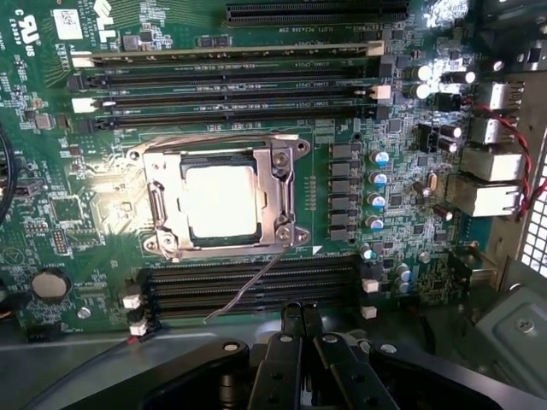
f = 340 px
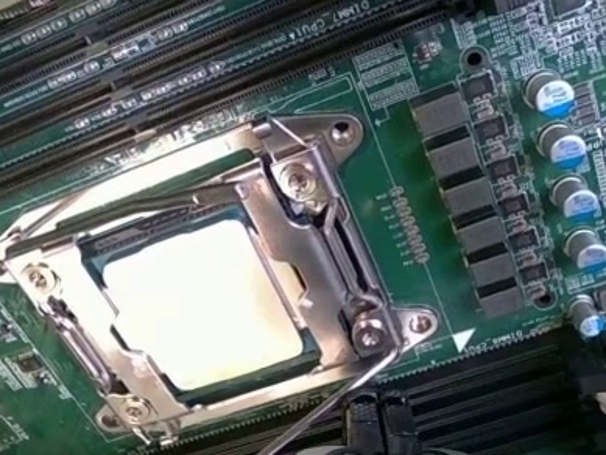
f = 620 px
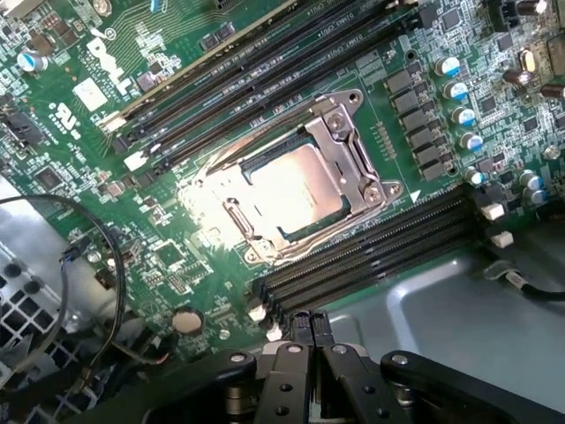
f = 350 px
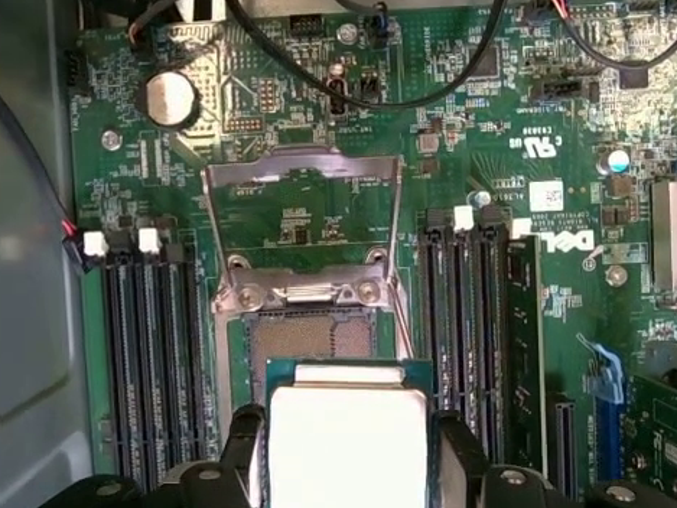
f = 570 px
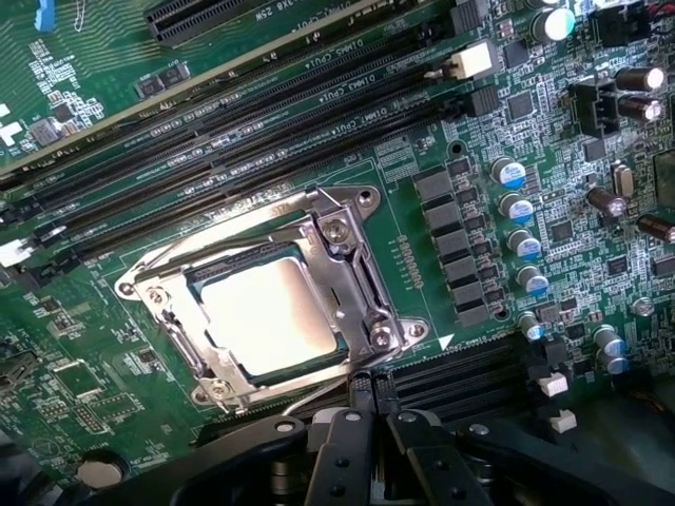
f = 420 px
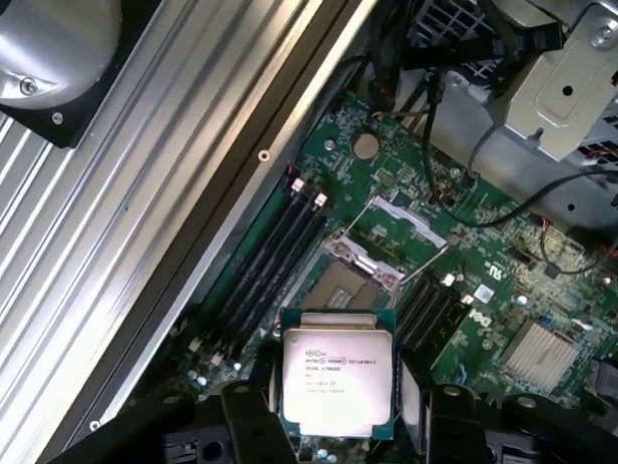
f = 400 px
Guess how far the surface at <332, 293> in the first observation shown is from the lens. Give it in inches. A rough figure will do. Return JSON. {"estimate_in": 9}
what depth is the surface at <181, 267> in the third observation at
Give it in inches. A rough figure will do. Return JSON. {"estimate_in": 9}
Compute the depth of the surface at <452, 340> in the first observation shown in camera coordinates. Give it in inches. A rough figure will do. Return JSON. {"estimate_in": 8}
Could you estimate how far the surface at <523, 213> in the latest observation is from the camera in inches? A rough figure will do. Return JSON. {"estimate_in": 12}
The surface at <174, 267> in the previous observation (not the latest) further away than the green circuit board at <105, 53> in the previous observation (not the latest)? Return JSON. {"estimate": true}
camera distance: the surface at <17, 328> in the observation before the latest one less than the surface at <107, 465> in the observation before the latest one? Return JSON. {"estimate": true}
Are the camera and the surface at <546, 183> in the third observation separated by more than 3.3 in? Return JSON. {"estimate": true}
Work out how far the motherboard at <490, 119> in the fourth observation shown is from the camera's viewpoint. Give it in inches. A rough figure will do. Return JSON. {"estimate_in": 9}
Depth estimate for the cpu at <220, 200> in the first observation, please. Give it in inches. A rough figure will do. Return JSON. {"estimate_in": 8}
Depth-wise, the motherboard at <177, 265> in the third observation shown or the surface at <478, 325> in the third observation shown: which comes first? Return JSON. {"estimate": "surface at <478, 325> in the third observation shown"}
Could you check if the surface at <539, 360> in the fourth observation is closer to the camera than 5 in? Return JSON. {"estimate": false}
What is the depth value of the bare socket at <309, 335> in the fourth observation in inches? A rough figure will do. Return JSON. {"estimate_in": 9}
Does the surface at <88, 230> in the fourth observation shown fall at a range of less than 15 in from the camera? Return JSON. {"estimate": true}
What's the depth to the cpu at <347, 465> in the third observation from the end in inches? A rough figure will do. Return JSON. {"estimate_in": 6}
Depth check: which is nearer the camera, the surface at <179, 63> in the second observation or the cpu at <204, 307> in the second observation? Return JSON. {"estimate": "surface at <179, 63> in the second observation"}
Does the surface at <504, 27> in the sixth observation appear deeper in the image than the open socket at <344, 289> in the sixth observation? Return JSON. {"estimate": false}
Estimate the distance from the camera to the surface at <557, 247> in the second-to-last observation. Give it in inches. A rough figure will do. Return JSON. {"estimate_in": 6}
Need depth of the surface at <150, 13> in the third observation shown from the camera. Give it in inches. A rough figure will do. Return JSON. {"estimate_in": 6}
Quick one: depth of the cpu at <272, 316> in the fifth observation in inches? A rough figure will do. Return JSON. {"estimate_in": 6}
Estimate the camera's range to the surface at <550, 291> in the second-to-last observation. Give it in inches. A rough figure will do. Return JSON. {"estimate_in": 6}
